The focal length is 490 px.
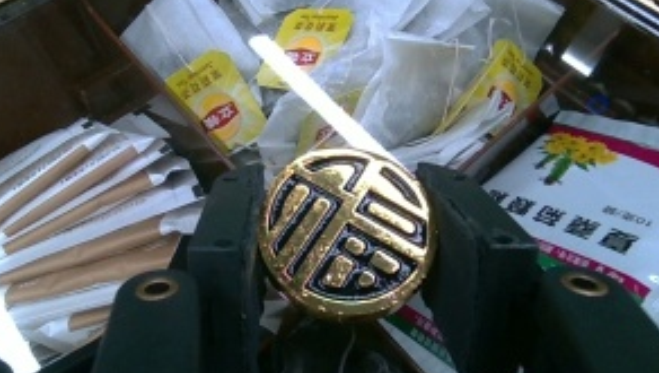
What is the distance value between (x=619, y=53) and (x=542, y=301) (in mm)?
127

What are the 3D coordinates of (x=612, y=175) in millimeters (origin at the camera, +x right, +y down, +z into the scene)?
(82, -3, 147)

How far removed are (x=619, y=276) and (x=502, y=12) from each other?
94mm

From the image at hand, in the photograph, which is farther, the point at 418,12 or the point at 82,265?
the point at 418,12

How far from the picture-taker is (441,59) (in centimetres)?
15.4

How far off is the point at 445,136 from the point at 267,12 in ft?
0.248

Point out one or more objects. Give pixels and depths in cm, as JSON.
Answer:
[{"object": "gold knob", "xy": [346, 233], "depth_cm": 8.7}]

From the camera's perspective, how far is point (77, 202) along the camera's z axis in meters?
0.137

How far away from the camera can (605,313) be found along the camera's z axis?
0.211 ft

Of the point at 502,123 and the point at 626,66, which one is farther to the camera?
the point at 626,66

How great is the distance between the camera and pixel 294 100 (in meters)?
0.135

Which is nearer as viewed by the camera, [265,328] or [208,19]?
[265,328]

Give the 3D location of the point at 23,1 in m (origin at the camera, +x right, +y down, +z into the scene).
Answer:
(-0.094, -0.057, 0.142)

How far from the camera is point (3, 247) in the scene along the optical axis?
12.9cm

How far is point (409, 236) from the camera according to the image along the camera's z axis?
87mm

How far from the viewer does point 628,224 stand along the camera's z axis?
13.2cm

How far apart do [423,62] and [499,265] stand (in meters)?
0.093

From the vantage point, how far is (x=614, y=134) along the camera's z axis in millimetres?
162
